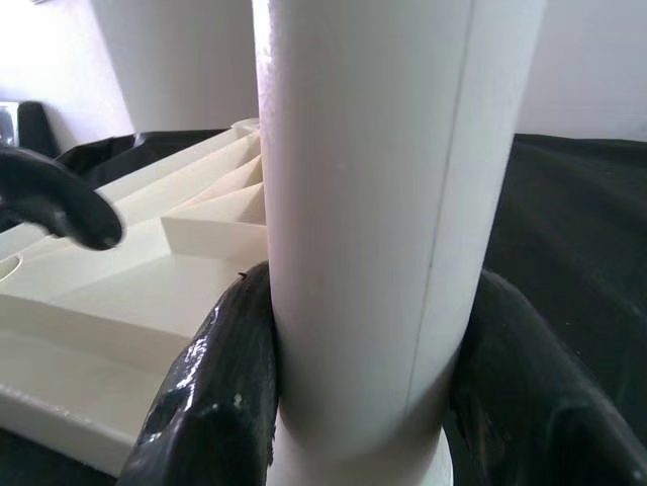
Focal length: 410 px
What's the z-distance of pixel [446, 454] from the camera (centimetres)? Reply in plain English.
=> That's 8.6 cm.
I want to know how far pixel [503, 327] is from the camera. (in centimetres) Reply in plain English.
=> 6.2 cm from the camera.
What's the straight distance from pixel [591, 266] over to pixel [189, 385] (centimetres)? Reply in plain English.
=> Estimated: 31.8 cm.
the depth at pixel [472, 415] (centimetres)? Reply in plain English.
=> Looks like 6.5 cm.
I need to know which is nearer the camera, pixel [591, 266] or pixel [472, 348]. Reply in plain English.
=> Pixel [472, 348] sits closer.
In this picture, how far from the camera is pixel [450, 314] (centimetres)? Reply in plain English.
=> Pixel [450, 314] sits about 6.3 cm away.
